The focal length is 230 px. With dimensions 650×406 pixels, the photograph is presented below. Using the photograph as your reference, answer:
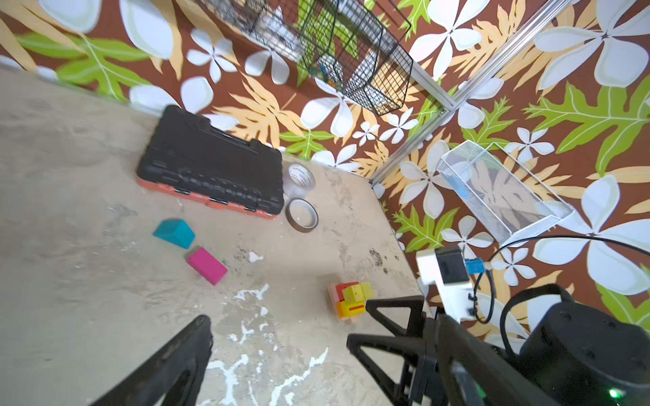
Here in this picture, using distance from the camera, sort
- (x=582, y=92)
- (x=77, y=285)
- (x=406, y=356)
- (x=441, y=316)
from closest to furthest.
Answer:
1. (x=441, y=316)
2. (x=406, y=356)
3. (x=77, y=285)
4. (x=582, y=92)

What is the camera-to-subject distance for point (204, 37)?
46.5 centimetres

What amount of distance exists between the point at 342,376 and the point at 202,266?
0.318 metres

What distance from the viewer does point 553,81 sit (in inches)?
23.84

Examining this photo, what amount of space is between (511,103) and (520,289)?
49.5cm

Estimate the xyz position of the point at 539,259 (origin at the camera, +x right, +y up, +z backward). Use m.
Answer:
(0.547, -0.141, -0.579)

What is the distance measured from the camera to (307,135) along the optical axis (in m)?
0.736

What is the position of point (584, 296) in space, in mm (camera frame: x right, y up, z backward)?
(587, -203, -513)

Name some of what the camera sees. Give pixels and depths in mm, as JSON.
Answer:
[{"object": "tower", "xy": [351, 298], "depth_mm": 462}]

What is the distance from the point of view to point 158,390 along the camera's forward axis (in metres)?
0.066

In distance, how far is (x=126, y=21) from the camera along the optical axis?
41.3cm

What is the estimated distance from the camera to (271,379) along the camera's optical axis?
0.359 meters

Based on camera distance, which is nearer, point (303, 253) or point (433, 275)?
point (433, 275)

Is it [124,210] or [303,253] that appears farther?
[303,253]

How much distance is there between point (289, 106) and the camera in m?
0.639

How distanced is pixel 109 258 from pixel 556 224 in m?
0.910

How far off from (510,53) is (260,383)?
0.991m

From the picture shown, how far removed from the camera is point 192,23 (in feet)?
1.454
